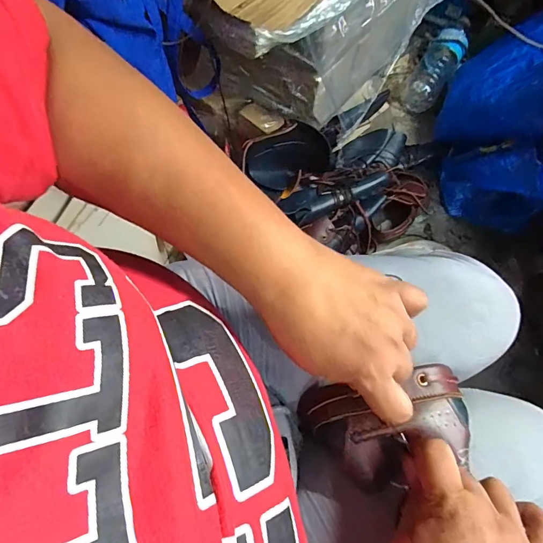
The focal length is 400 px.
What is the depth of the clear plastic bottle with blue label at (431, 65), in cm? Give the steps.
Opposite edges: (459, 28), (410, 112)
Physical size ≈ 21.3 cm
Apparent size = √((459 - 410)² + (112 - 28)²) = 97 px
Distance from the camera = focal length × physical size / apparent size = 400 × 21.3 / 97 = 87.8 cm
